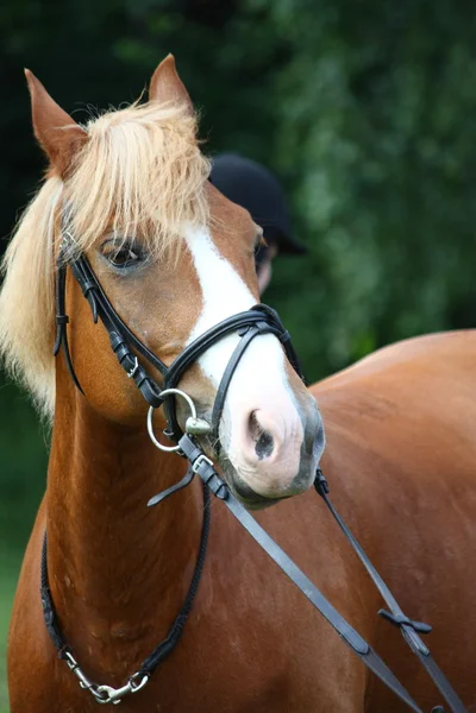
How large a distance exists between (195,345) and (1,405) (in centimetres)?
1818

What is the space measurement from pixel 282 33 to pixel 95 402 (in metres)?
12.4

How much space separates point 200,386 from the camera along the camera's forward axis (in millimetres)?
4395

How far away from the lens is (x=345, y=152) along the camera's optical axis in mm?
15523

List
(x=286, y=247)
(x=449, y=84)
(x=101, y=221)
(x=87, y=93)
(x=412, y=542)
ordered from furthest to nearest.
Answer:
1. (x=87, y=93)
2. (x=449, y=84)
3. (x=286, y=247)
4. (x=412, y=542)
5. (x=101, y=221)

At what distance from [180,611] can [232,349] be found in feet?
3.18

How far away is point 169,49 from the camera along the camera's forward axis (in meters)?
23.6

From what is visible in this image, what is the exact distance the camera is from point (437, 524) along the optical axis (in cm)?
641

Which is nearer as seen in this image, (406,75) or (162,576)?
(162,576)

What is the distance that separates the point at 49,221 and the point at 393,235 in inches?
427

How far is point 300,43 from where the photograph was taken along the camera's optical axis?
54.2 ft

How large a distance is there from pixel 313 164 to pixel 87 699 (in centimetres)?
1132

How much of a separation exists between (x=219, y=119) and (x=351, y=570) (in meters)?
17.7

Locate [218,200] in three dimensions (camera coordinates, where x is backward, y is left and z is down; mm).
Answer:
(-4855, 43, -346)

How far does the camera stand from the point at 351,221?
619 inches

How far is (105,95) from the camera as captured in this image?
2302 centimetres

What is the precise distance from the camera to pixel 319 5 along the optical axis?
15.5m

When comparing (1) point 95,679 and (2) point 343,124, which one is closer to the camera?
(1) point 95,679

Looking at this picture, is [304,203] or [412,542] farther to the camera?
[304,203]

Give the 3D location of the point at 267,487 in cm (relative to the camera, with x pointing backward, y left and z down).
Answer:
(-417, -6, 25)

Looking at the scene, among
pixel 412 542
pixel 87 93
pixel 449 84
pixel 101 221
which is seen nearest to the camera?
pixel 101 221

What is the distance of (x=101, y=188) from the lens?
4684 mm

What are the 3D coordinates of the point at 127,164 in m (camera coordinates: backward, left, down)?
(-4.66, 0.23, -0.41)
